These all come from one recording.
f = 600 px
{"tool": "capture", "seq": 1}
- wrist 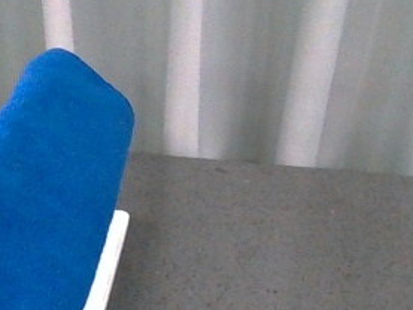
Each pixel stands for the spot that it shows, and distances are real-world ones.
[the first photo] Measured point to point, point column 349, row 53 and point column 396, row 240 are 21 centimetres apart.
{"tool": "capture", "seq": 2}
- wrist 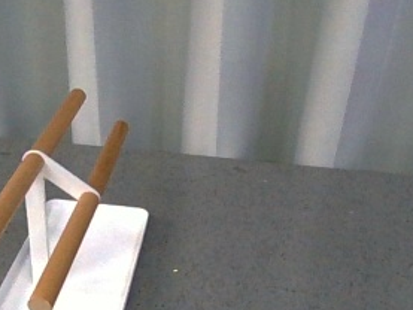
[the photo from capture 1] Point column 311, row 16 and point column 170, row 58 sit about 16 centimetres from each other.
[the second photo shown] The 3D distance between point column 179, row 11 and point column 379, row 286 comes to 36 centimetres.
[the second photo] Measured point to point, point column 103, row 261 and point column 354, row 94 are 35 centimetres apart.
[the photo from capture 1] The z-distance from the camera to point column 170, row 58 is 69 centimetres.
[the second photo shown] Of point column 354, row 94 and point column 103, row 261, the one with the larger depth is point column 354, row 94.
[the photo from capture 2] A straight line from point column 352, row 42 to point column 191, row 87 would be 19 centimetres long.
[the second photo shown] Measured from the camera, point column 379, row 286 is 55 centimetres away.
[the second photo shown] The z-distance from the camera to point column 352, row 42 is 66 centimetres.
